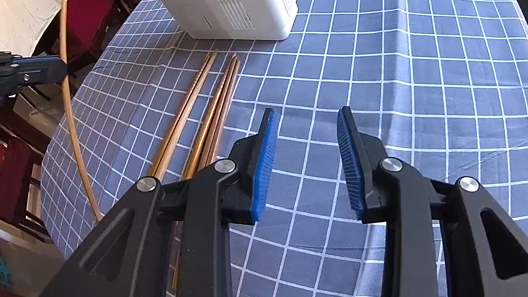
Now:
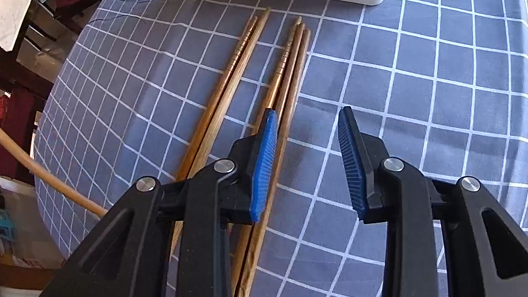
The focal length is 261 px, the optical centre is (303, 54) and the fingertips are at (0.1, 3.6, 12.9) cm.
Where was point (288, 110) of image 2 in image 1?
[224, 110]
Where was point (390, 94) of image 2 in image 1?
[287, 93]
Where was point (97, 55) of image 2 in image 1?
[100, 92]
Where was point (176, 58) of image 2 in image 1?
[158, 87]
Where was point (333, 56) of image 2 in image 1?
[254, 75]
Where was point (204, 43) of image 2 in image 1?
[176, 76]
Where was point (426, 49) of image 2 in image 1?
[316, 62]
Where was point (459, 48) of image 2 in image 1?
[341, 58]
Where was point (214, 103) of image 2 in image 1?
[180, 112]
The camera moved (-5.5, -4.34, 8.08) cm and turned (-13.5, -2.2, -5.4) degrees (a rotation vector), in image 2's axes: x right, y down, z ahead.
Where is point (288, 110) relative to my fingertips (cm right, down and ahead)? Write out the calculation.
Match in image 1: (224, 110)
Lens distortion: small
With the camera's turn undone = (224, 110) rotated by (13.5, 2.2, 5.4) degrees = (234, 41)
Disparity in y = 41 − 110 = -69 px
Pixels from centre = 41 − 54 = -13 px
Depth = (focal length × move down − pixels from centre × move ahead) ÷ disparity = (261 × (-4.34) − (-13) × 8.08) ÷ (-69) = (-1132.74 − (-105.04)) ÷ (-69) = -1027.7 ÷ (-69) = 14.9 cm
Right of the camera = (x − centre x) × depth ÷ focal length = (288 − 303) × 14.9 ÷ 261 = -0.9 cm
Down from the camera = (y − centre y) × depth ÷ focal length = (110 − 54) × 14.9 ÷ 261 = 3.2 cm
Offset = (right, down, depth) − fingertips = (-0.9, 3.2, 14.9) − (0.1, 3.6, 12.9) = (-1.0, -0.4, 2.0) cm
Would closing now pinch that exact spot? no
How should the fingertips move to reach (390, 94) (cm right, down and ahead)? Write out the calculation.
Match in image 1: (287, 93)
Lens distortion: small
With the camera's turn undone = (287, 93) rotated by (13.5, 2.2, 5.4) degrees = (296, 30)
Disparity in x = 296 − 390 = -94 px
Pixels from centre = 296 − 303 = -7 px
Depth = (focal length × move right − pixels from centre × move ahead) ÷ disparity = (261 × (-5.5) − (-7) × 8.08) ÷ (-94) = (-1435.5 − (-56.56)) ÷ (-94) = -1378.94 ÷ (-94) = 14.7 cm
Right of the camera ≈ 5.1 cm
Down from the camera ≈ 2.4 cm
Offset = (right, down, depth) − fingertips = (5.1, 2.4, 14.7) − (0.1, 3.6, 12.9) = (5.0, -1.2, 1.8) cm
Would closing now pinch that exact spot? no
